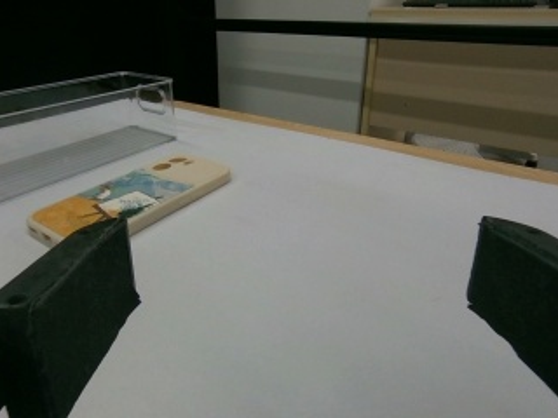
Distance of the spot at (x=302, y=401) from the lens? 0.17 m
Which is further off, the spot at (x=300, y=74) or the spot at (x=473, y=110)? the spot at (x=300, y=74)
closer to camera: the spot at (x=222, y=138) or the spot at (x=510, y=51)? the spot at (x=222, y=138)
